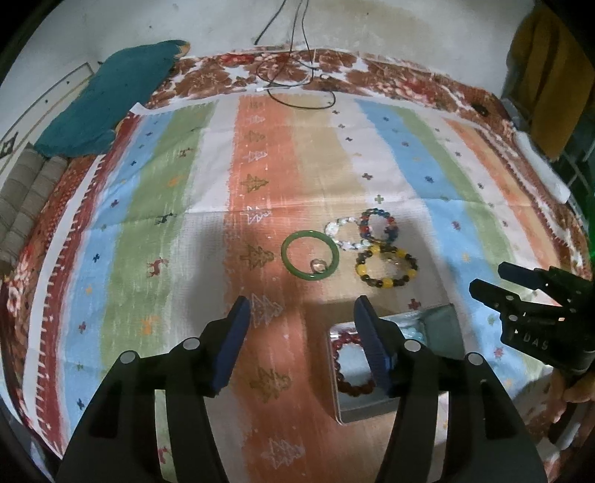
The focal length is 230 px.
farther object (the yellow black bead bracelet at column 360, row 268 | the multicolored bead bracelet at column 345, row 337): the yellow black bead bracelet
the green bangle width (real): 3 inches
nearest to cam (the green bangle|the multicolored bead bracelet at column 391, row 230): the green bangle
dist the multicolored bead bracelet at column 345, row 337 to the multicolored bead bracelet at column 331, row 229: 6 inches
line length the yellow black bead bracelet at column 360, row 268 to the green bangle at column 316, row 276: 2 inches
